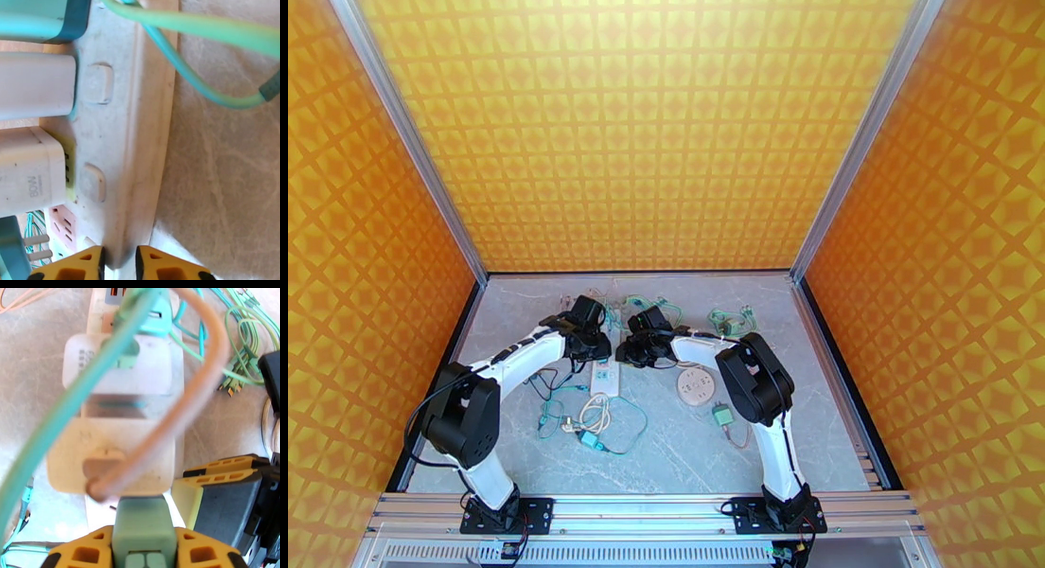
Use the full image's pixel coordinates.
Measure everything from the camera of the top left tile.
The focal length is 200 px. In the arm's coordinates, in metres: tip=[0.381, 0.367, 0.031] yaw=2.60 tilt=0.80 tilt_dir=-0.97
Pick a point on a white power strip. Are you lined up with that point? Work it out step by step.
White power strip: pixel (133, 134)
Spot straight below the gripper: (125, 246)
Error right in the picture: about 0.009 m
Error up in the picture: about 0.055 m
Picture right, in the arm's axes = (cos(yaw), sin(yaw)) = (cos(2.60), sin(2.60)) = (-0.857, 0.516)
Picture up, in the arm's axes = (-sin(yaw), cos(yaw)) = (-0.516, -0.857)
Move = error right * picture right + error up * picture up = 0.009 * (-0.857, 0.516) + 0.055 * (-0.516, -0.857) = (-0.036, -0.042) m
Goal = tip + move = (0.381, 0.367) + (-0.036, -0.042) = (0.345, 0.325) m
Distance to move = sqrt((-0.036)^2 + (-0.042)^2) = 0.055 m
Lined up (within 0.02 m)? 0.055 >= 0.02, so no
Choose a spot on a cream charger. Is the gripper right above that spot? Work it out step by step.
Cream charger: pixel (1, 174)
Spot straight below the gripper: (125, 246)
Error right in the picture: about -0.026 m
Error up in the picture: about 0.041 m
Picture right, in the arm's axes = (cos(yaw), sin(yaw)) = (cos(2.60), sin(2.60)) = (-0.857, 0.516)
Picture up, in the arm's axes = (-sin(yaw), cos(yaw)) = (-0.516, -0.857)
Move = error right * picture right + error up * picture up = -0.026 * (-0.857, 0.516) + 0.041 * (-0.516, -0.857) = (0.001, -0.049) m
Goal = tip + move = (0.381, 0.367) + (0.001, -0.049) = (0.382, 0.318) m
Distance to move = sqrt(0.001^2 + (-0.049)^2) = 0.049 m
Lined up (within 0.02 m)? 0.049 >= 0.02, so no
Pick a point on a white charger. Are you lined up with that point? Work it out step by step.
White charger: pixel (14, 89)
Spot straight below the gripper: (125, 246)
Error right in the picture: about -0.022 m
Error up in the picture: about 0.075 m
Picture right, in the arm's axes = (cos(yaw), sin(yaw)) = (cos(2.60), sin(2.60)) = (-0.857, 0.516)
Picture up, in the arm's axes = (-sin(yaw), cos(yaw)) = (-0.516, -0.857)
Move = error right * picture right + error up * picture up = -0.022 * (-0.857, 0.516) + 0.075 * (-0.516, -0.857) = (-0.020, -0.076) m
Goal = tip + move = (0.381, 0.367) + (-0.020, -0.076) = (0.361, 0.291) m
Distance to move = sqrt((-0.020)^2 + (-0.076)^2) = 0.079 m
Lined up (within 0.02 m)? 0.079 >= 0.02, so no
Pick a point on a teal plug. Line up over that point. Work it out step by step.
Teal plug: pixel (33, 13)
Spot straight below the gripper: (125, 246)
Error right in the picture: about -0.013 m
Error up in the picture: about 0.104 m
Picture right, in the arm's axes = (cos(yaw), sin(yaw)) = (cos(2.60), sin(2.60)) = (-0.857, 0.516)
Picture up, in the arm's axes = (-sin(yaw), cos(yaw)) = (-0.516, -0.857)
Move = error right * picture right + error up * picture up = -0.013 * (-0.857, 0.516) + 0.104 * (-0.516, -0.857) = (-0.043, -0.096) m
Goal = tip + move = (0.381, 0.367) + (-0.043, -0.096) = (0.338, 0.271) m
Distance to move = sqrt((-0.043)^2 + (-0.096)^2) = 0.105 m
Lined up to begin with (within 0.02 m)? 0.105 >= 0.02, so no
